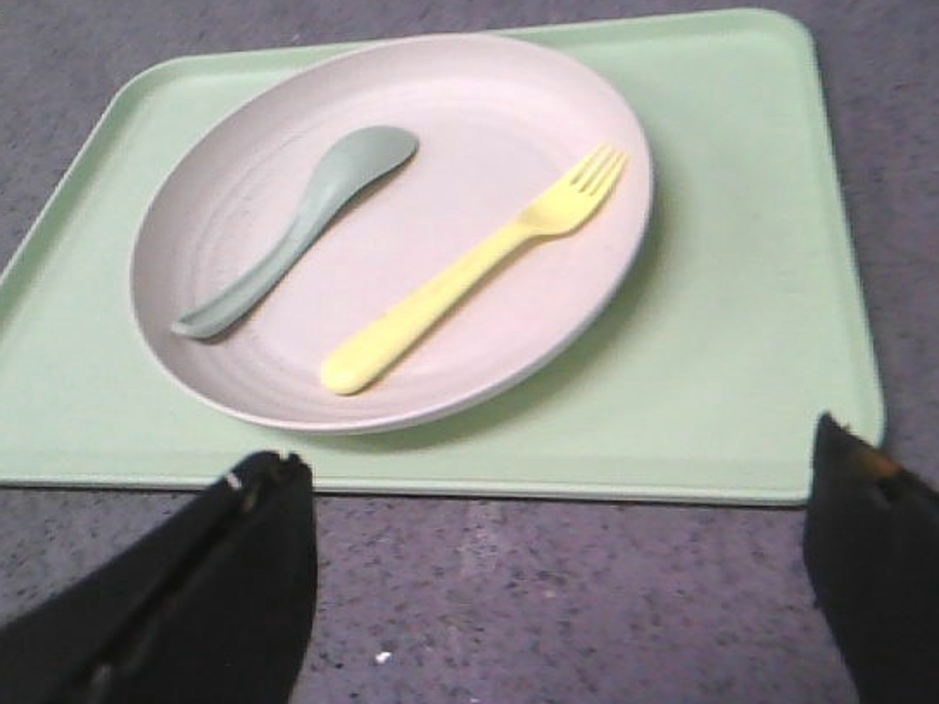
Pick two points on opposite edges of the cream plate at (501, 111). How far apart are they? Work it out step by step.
Physical size ≈ 21.9 cm
Opposite edges: (145, 339), (640, 131)
Size in the image = √((640 - 145)² + (339 - 131)²) = 537 px
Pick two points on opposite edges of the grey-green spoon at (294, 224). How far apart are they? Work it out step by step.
Physical size ≈ 14.1 cm
Opposite edges: (182, 333), (395, 127)
Size in the image = √((395 - 182)² + (333 - 127)²) = 296 px
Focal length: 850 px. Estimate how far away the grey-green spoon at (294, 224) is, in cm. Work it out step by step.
Depth = focal length × physical size / size in the image = 850 × 14.1 / 296 = 40.5 cm
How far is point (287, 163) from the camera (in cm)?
42.6
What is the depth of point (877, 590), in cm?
9.4
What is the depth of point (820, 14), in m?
0.442
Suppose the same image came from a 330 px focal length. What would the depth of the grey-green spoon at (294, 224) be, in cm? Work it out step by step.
Depth = focal length × physical size / size in the image = 330 × 14.1 / 296 = 15.7 cm
